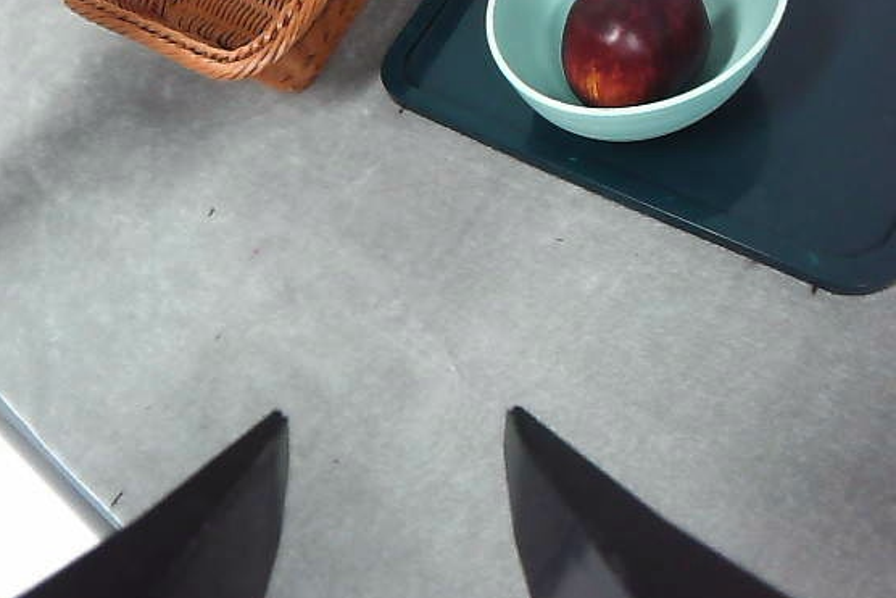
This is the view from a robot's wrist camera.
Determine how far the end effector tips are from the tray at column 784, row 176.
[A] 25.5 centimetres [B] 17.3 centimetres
[A]
